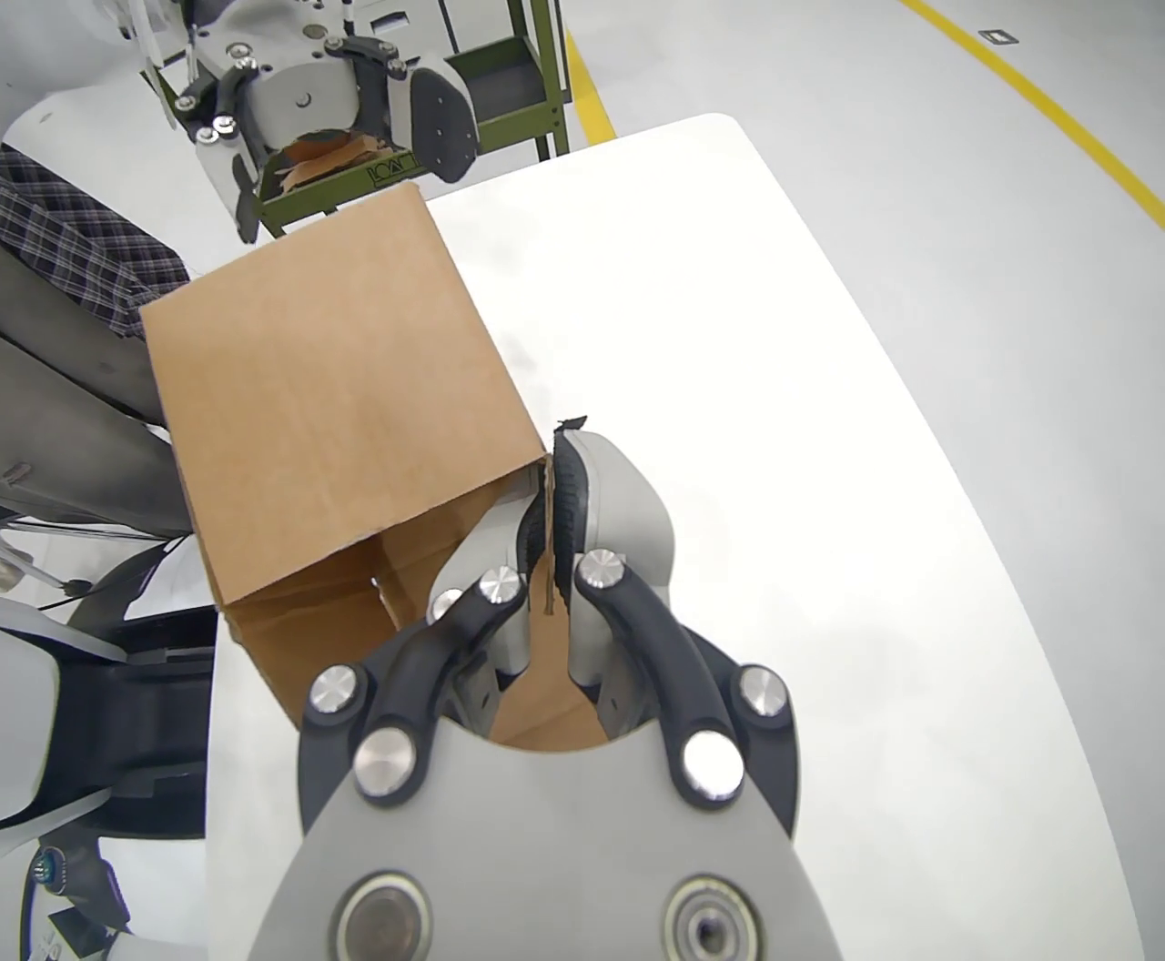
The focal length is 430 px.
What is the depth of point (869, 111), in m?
1.261
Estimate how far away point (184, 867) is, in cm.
49.1
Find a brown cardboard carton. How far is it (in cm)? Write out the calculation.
Pixel: (346, 411)
Opposite edges: (195, 526), (507, 373)
Apparent size = √((507 - 195)² + (526 - 373)²) = 347 px
Real size ≈ 8.0 cm
Distance = focal length · real size / apparent size = 430 · 8.0 / 347 = 9.9 cm
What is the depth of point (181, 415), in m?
0.100
